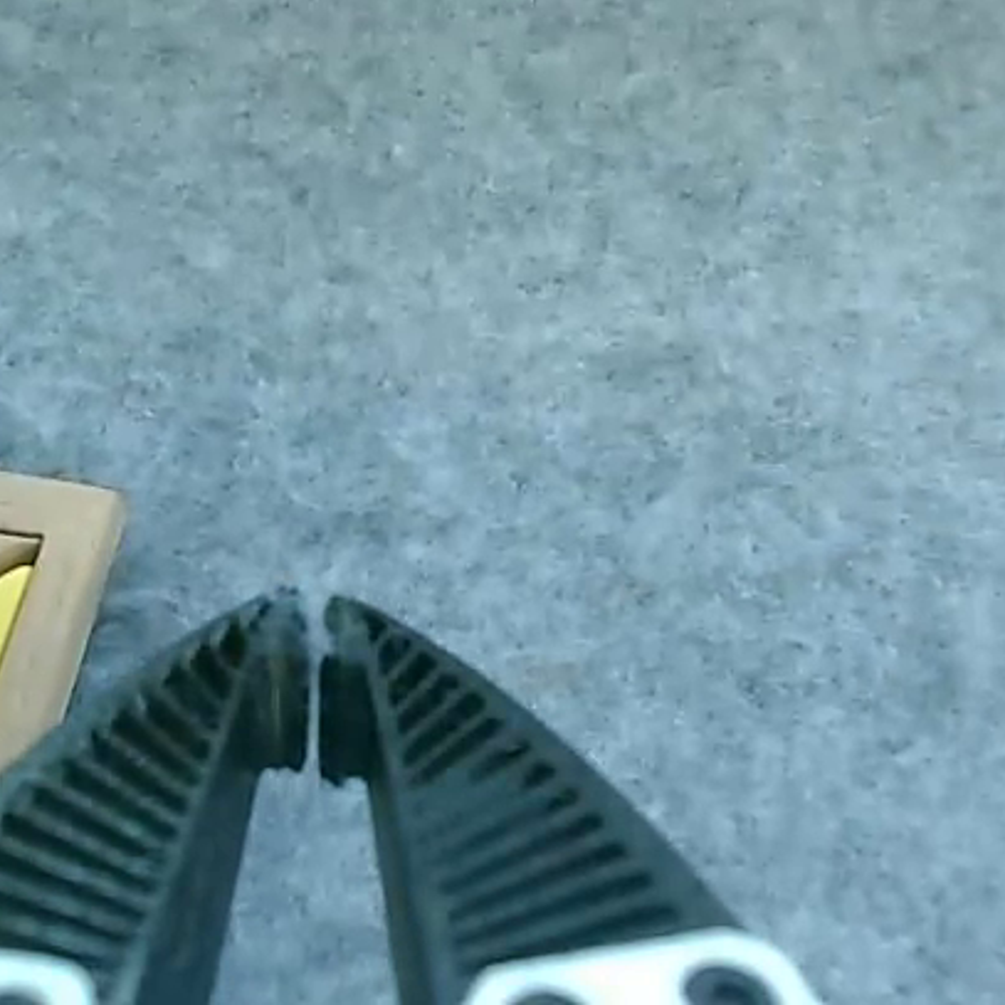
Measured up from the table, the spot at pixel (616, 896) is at 0.09 m.
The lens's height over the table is 0.18 m.
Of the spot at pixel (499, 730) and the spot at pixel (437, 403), the spot at pixel (437, 403) is lower.
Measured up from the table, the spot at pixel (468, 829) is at 0.08 m.
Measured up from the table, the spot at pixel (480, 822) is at 0.08 m.
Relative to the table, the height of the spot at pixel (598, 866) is 0.08 m.
